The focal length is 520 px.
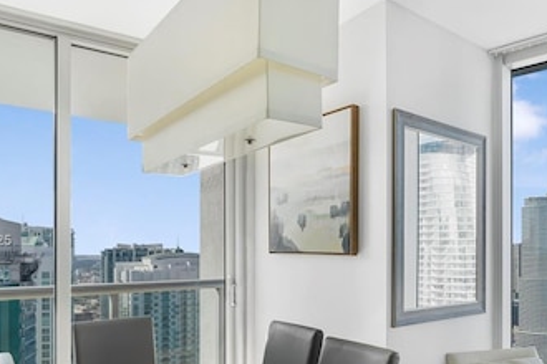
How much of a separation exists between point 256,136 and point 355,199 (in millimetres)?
1265

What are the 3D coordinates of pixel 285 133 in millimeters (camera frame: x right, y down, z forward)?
(43, -140, 1587)

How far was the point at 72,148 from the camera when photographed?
133 inches

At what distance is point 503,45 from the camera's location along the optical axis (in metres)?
3.35

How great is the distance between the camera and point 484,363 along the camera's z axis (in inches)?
108

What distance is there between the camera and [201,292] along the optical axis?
12.5 ft

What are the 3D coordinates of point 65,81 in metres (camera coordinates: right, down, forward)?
(-1.23, -0.58, 3.39)

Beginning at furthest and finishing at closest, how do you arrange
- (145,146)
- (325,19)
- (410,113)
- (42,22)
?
(42,22)
(410,113)
(145,146)
(325,19)

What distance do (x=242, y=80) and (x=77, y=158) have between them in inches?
89.2

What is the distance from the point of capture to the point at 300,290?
3205mm

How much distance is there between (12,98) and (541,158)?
127 inches

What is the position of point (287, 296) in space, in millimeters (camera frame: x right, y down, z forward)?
(98, 746, 3315)

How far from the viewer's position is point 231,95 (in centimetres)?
148

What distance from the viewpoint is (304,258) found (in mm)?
3198

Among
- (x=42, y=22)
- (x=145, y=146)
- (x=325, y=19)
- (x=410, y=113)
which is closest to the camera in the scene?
(x=325, y=19)

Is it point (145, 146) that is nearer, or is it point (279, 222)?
point (145, 146)

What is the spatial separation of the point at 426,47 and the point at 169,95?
1850mm

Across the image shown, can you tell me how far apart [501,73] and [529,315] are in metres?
1.62

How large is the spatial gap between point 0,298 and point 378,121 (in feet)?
7.64

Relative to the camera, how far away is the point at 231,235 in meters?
3.83

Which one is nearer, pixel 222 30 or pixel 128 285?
pixel 222 30

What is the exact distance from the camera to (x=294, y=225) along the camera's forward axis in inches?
127
